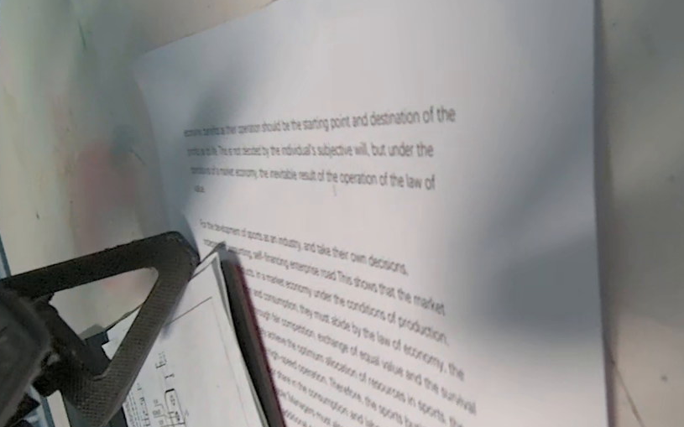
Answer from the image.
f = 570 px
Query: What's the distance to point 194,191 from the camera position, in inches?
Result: 9 inches
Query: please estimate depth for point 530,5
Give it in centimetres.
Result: 9 centimetres
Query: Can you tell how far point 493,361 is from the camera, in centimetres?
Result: 11 centimetres
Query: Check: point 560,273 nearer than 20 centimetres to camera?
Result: Yes
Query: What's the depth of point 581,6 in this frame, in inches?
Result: 3 inches
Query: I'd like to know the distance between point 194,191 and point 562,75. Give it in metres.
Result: 0.17 metres
